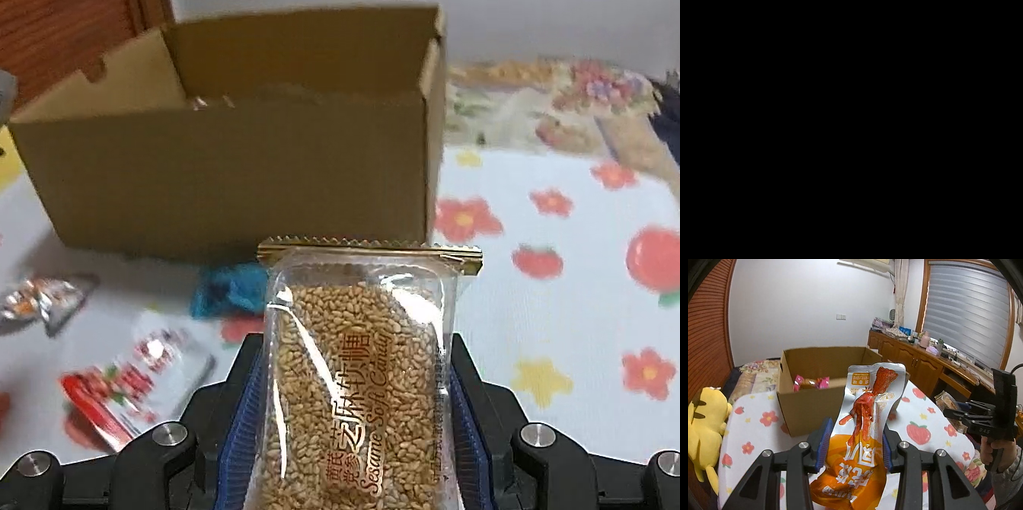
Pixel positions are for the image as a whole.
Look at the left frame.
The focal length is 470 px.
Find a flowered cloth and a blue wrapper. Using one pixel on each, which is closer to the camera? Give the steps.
Flowered cloth: pixel (593, 331), depth ~ 23.6 cm
Blue wrapper: pixel (232, 293), depth ~ 27.0 cm
Compare the depths: 23.6 < 27.0
Closer to the camera: flowered cloth
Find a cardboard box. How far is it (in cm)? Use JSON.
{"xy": [242, 179], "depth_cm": 25.8}
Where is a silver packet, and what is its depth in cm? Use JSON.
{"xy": [41, 304], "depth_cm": 27.2}
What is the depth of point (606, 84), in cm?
115.1
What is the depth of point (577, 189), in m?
0.348
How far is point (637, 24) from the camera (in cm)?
169.4
